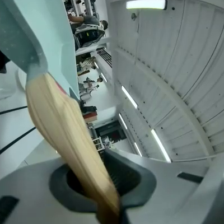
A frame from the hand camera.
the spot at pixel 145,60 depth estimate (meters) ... 2.30
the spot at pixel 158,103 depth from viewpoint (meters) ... 2.57
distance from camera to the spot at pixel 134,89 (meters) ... 3.59
